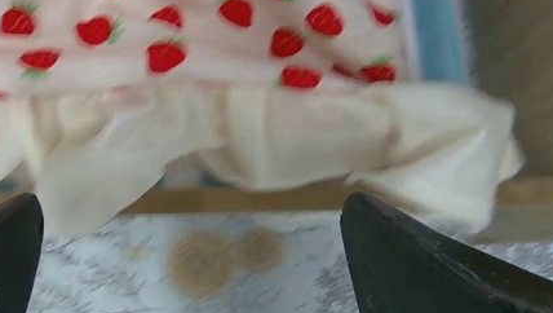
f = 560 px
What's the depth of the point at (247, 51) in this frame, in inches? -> 9.1 inches
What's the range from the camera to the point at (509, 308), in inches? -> 3.1 inches
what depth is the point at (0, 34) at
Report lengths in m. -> 0.207 meters
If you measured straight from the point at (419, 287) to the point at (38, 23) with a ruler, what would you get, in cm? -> 18.3 centimeters
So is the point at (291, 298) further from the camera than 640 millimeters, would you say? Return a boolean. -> false
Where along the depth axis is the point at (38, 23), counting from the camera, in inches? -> 8.5 inches
